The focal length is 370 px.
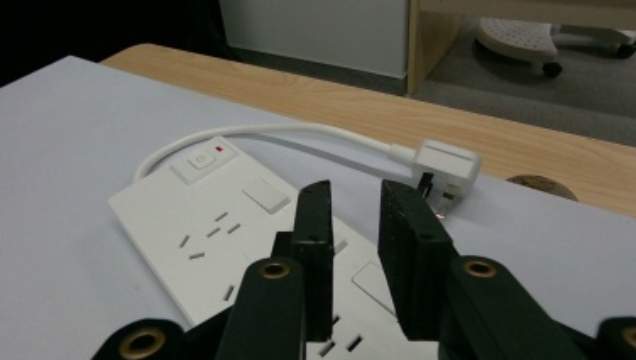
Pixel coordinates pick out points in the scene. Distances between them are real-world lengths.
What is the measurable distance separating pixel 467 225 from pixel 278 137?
0.515 ft

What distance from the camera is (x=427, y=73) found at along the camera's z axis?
1608 mm

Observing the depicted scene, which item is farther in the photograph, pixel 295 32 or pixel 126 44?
pixel 295 32

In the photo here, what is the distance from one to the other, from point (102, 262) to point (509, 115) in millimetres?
1422

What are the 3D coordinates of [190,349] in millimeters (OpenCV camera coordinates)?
(-21, 28, 60)

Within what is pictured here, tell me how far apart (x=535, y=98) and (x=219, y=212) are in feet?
4.997

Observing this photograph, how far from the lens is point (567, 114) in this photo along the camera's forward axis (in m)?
1.306

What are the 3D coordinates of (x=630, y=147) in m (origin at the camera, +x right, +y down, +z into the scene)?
(0.233, -0.024, 0.269)

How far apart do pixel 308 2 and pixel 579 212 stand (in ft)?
4.733

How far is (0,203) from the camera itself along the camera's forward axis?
0.278 metres

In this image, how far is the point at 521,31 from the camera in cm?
155.0

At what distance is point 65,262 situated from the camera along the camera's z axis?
227mm

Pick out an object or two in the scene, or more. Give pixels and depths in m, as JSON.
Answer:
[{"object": "plug", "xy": [447, 164], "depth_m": 0.201}, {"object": "strip", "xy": [222, 230], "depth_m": 0.196}]

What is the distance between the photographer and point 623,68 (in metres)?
1.476

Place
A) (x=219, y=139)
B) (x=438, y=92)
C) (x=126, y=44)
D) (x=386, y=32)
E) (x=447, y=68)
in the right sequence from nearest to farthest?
(x=219, y=139) < (x=126, y=44) < (x=386, y=32) < (x=438, y=92) < (x=447, y=68)

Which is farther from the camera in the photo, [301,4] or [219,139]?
[301,4]

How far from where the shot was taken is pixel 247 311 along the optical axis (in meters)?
0.060

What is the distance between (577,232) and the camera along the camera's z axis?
0.649 feet
